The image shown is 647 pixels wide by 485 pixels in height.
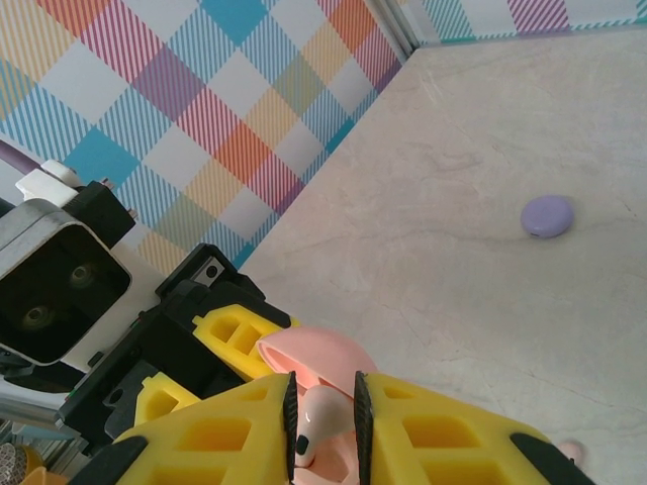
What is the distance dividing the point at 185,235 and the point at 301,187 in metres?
0.263

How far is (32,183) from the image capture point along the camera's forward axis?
14.8 cm

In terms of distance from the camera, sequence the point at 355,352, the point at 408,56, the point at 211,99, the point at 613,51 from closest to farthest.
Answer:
the point at 355,352, the point at 613,51, the point at 211,99, the point at 408,56

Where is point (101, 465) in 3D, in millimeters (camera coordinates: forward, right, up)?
(56, -31, -32)

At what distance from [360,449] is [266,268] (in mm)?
638

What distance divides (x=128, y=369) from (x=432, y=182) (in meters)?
0.504

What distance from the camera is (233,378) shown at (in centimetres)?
18.3

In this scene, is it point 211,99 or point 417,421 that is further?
point 211,99

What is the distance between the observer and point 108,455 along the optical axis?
0.058 metres

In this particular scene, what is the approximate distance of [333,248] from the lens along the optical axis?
0.633 meters

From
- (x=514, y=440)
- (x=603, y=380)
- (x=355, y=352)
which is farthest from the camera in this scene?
(x=603, y=380)

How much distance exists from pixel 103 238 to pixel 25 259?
0.105 ft

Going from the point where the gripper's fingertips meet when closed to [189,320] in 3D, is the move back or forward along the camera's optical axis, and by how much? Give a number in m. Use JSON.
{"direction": "forward", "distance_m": 0.063}

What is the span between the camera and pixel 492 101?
592mm

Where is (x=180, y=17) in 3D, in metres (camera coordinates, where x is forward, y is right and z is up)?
(0.635, -0.223, 0.365)

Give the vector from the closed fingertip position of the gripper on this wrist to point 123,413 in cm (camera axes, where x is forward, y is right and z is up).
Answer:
(4.6, -7.0, -2.5)

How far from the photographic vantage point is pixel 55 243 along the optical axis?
120mm

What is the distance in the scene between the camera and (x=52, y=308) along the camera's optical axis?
12.8 cm

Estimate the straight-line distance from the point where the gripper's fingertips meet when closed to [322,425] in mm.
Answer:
20

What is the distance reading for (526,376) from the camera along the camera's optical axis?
365 mm

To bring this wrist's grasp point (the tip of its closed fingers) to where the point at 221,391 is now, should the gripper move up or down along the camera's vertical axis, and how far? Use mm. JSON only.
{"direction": "down", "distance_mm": 33}

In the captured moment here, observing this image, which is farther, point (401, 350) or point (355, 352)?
point (401, 350)

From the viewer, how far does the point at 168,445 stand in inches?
2.40

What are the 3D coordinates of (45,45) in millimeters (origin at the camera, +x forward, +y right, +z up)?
(562, -389, 283)

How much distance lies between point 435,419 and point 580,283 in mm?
388

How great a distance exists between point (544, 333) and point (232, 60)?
639 millimetres

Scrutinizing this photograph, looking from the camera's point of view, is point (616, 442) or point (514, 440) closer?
point (514, 440)
